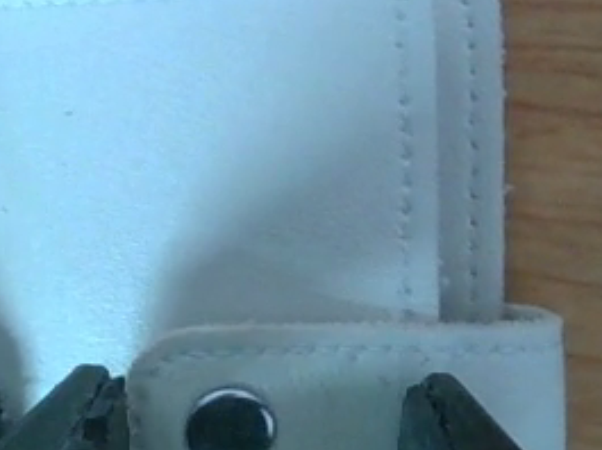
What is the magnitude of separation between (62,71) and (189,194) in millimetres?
21

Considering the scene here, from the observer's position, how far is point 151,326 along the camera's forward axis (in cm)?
10.4

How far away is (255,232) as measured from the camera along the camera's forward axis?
100mm

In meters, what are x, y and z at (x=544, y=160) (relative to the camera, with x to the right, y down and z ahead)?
(0.029, -0.008, 0.107)

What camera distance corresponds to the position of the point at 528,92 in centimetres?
10.6

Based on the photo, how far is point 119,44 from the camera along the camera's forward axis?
10.0cm

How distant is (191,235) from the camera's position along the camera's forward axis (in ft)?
0.332

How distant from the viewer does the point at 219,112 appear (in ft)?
0.322

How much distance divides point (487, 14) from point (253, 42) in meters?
0.028

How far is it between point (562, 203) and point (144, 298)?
50mm

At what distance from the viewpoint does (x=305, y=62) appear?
9.6 centimetres

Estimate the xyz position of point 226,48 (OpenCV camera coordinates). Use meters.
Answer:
(-0.008, -0.020, 0.097)

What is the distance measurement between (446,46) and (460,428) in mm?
41

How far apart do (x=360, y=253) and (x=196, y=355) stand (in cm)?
2.1

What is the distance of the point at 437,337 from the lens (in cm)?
9.8

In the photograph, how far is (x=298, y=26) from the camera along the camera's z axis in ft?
0.311

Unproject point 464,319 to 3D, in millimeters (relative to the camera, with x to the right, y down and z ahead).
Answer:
(18, 10, 104)
